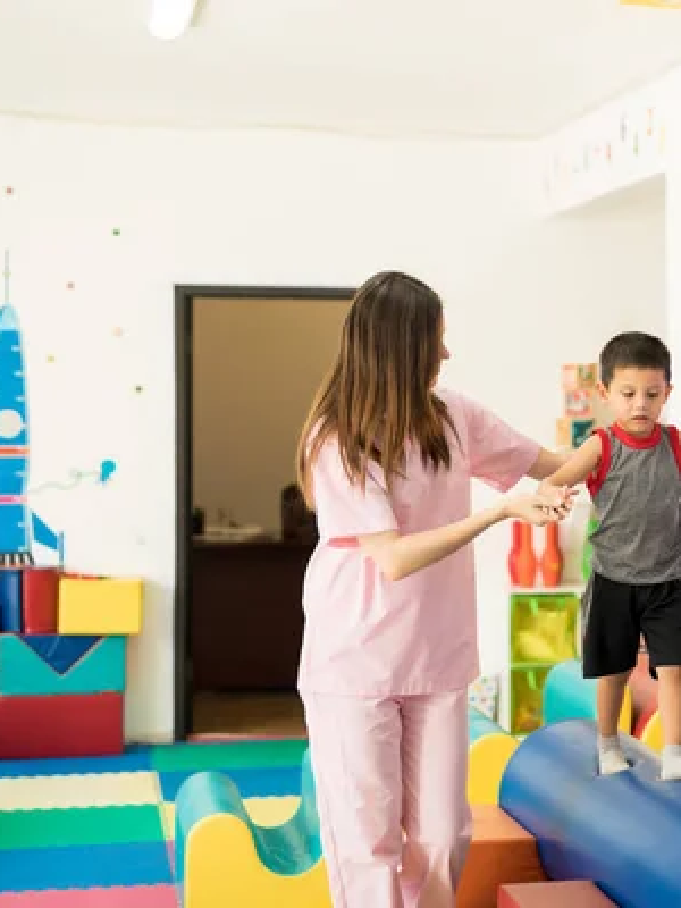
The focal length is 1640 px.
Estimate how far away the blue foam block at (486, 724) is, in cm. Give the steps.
Opposite edges: (468, 735), (510, 735)
Physical size ≈ 13.4 cm
Size in the image = 510 - 468 = 42 px
Distance from the camera = focal length · physical size / size in the image = 1640 · 13.4 / 42 = 523.2 cm
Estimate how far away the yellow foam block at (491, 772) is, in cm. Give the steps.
Opposite edges: (498, 732), (472, 805)
Physical size ≈ 23.3 cm
Size in the image = √((498 - 472)² + (805 - 732)²) = 77 px
Distance from the camera = focal length · physical size / size in the image = 1640 · 23.3 / 77 = 496.3 cm
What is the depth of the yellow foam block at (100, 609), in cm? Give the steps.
Opposite edges: (57, 605), (143, 605)
Physical size ≈ 36.8 cm
Size in the image = 143 - 57 = 86 px
Distance from the camera = focal length · physical size / size in the image = 1640 · 36.8 / 86 = 701.8 cm
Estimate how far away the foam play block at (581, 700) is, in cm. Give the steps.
Opposite edges: (542, 698), (631, 698)
Physical size ≈ 31.2 cm
Size in the image = 631 - 542 = 89 px
Distance from the camera = focal length · physical size / size in the image = 1640 · 31.2 / 89 = 574.9 cm
